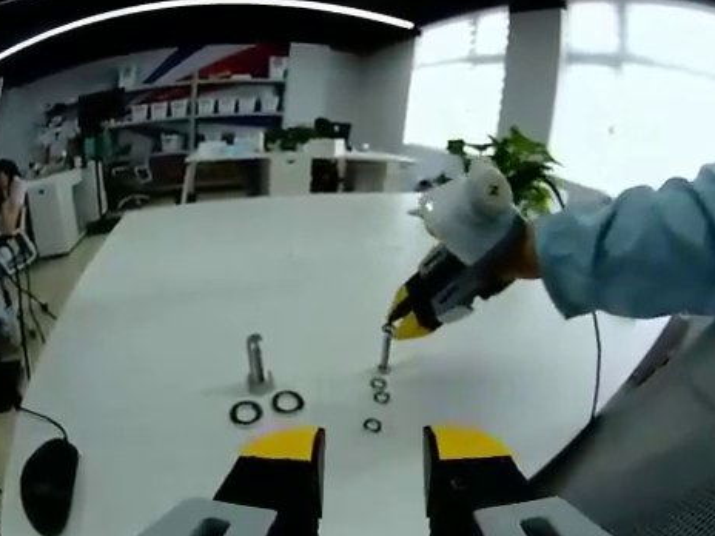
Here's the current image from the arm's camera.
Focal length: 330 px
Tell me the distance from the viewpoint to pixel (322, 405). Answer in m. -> Approx. 0.331 m.
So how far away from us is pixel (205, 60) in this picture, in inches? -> Approx. 168.7 in.
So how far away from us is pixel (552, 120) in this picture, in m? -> Approx. 2.205 m.
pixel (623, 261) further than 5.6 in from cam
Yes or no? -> Yes.
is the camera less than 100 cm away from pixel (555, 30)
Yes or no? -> No.
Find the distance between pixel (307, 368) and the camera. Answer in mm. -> Approx. 384 mm.
